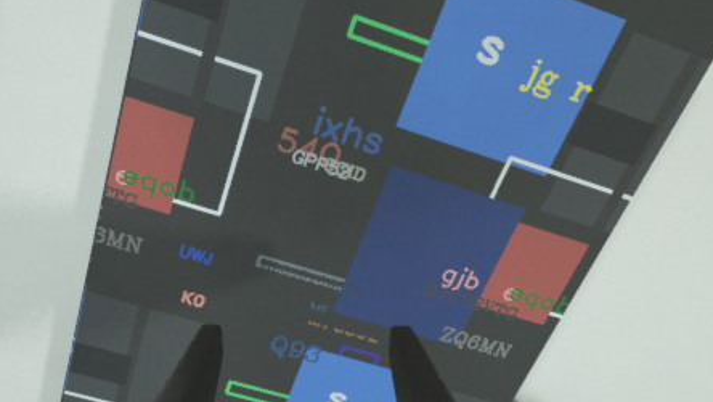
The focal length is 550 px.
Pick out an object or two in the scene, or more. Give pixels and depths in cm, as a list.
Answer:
- book (366, 174): 15.3 cm

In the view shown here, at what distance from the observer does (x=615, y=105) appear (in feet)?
0.496

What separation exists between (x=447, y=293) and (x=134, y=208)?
0.316 ft

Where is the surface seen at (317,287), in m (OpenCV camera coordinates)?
(-0.012, 0.026, 0.165)

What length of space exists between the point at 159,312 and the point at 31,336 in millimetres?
63

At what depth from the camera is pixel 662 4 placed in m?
0.142

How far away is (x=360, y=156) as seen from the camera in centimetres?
15.1

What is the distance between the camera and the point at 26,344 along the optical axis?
0.623ft

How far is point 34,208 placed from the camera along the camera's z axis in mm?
171

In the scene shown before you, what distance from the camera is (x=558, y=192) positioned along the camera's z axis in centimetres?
15.9

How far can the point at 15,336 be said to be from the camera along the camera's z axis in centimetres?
18.8

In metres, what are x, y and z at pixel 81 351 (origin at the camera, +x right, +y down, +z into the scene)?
(-0.088, 0.048, 0.168)

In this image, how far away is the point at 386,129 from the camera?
14.9 centimetres

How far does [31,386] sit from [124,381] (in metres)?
0.053

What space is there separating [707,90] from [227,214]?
14.9 centimetres
